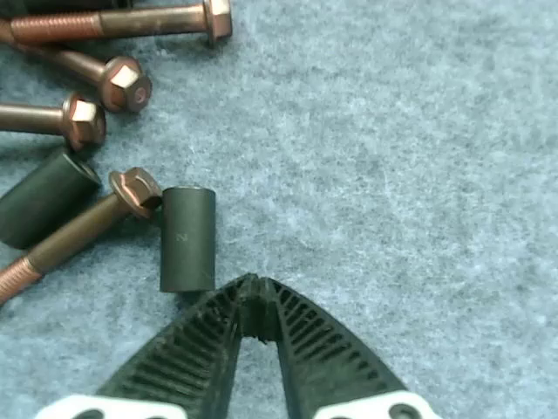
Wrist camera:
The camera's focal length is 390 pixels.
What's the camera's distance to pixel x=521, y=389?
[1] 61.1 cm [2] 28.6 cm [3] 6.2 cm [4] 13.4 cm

[4]

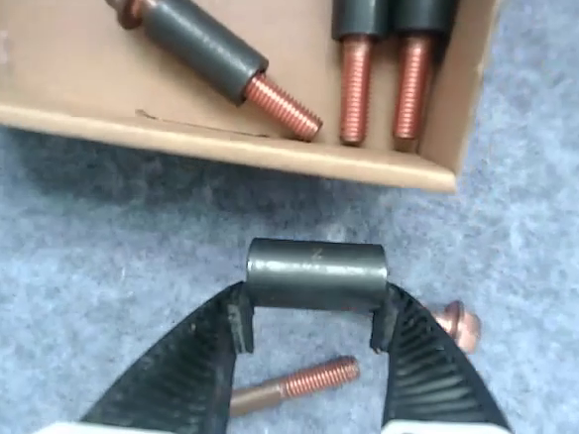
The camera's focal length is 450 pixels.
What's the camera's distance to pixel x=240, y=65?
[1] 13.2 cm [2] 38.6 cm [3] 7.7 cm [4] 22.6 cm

[1]

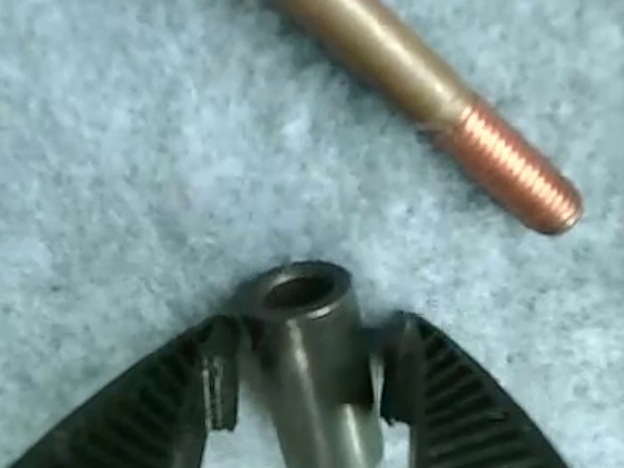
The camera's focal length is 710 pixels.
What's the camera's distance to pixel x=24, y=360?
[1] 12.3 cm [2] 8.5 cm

[1]

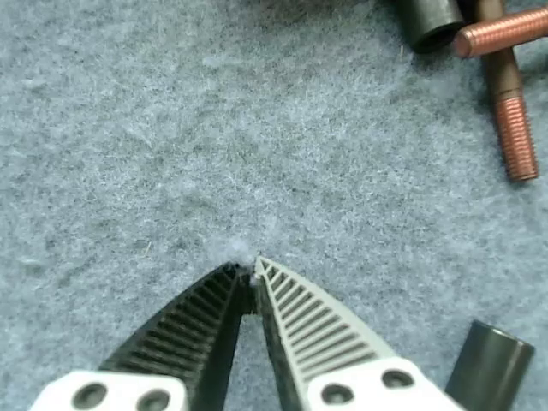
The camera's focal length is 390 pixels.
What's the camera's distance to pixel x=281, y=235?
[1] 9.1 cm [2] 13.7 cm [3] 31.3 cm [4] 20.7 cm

[2]

